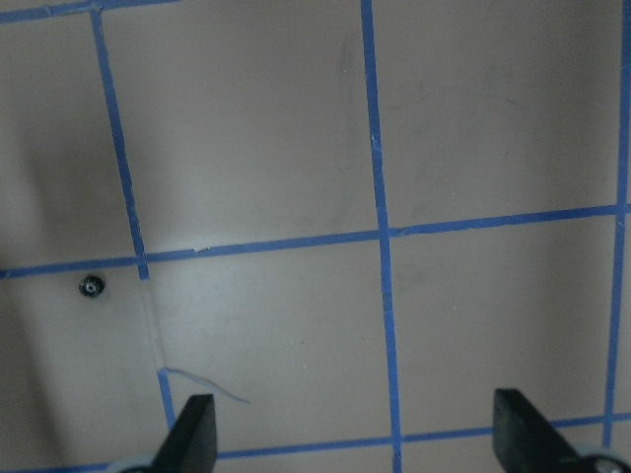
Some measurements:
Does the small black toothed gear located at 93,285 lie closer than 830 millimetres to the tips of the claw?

yes

